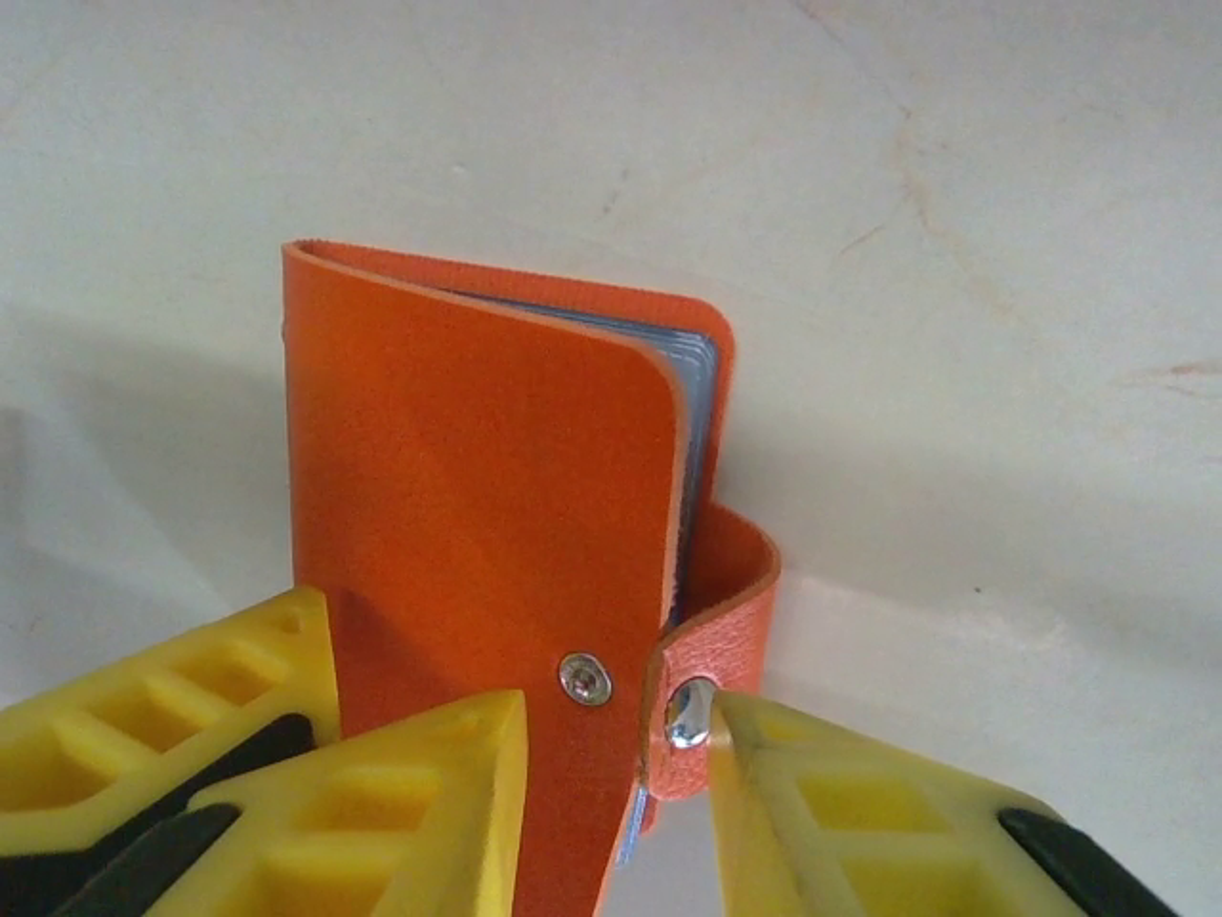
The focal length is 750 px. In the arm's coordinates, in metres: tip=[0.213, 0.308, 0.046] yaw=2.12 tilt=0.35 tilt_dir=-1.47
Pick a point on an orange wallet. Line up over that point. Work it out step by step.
Orange wallet: pixel (485, 449)
Where the gripper would land: (633, 697)
Gap right in the image ≈ -0.022 m
Gap up in the image ≈ 0.031 m
Image right, in the arm's axes = (cos(yaw), sin(yaw)) = (cos(2.12), sin(2.12)) = (-0.522, 0.853)
Image up, in the arm's axes = (-sin(yaw), cos(yaw)) = (-0.853, -0.522)
Move = gap right · image right + gap up · image up = -0.022 · (-0.522, 0.853) + 0.031 · (-0.853, -0.522) = (-0.015, -0.035) m
New position = tip + move = (0.213, 0.308) + (-0.015, -0.035) = (0.198, 0.273) m
Length of the move = √((-0.015)² + (-0.035)²) = 0.038 m
Already lined up (within 0.02 m)? 0.038 ≥ 0.02, so no
